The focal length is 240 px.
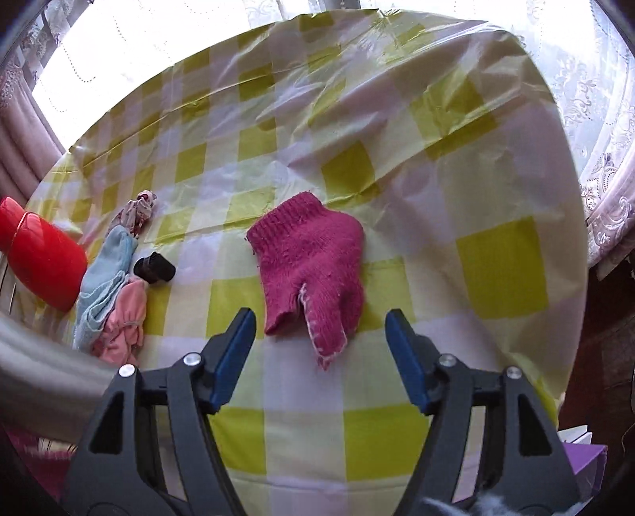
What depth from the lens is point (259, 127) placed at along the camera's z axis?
299 millimetres

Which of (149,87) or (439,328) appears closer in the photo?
(439,328)

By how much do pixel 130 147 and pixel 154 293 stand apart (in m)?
0.331

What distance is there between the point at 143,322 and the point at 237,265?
11.9cm

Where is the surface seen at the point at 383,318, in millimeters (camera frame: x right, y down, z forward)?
(44, 50, 164)

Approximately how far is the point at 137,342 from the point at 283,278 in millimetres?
170

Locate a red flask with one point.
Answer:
(39,262)

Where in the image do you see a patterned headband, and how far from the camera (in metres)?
(141, 210), 0.271 metres

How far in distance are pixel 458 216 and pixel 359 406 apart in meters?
0.139

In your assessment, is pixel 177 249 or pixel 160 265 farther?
pixel 177 249

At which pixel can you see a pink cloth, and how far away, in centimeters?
(123, 329), 16.2 centimeters

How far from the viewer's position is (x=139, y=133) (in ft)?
1.098

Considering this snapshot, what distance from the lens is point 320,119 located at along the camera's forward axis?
239mm

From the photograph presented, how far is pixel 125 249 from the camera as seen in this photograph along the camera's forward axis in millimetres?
245

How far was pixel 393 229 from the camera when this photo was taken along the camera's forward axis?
0.634 ft

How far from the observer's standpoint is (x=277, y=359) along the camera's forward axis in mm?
163

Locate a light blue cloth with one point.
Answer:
(109, 270)

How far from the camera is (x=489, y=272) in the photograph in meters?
0.123

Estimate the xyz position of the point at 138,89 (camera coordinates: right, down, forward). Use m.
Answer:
(-0.377, -0.325, 0.317)

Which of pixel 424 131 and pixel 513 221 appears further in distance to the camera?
pixel 424 131

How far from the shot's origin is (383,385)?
139 millimetres

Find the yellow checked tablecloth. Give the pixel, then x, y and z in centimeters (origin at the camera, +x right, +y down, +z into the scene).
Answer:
[496, 254], at (10.4, 0.4, 11.8)
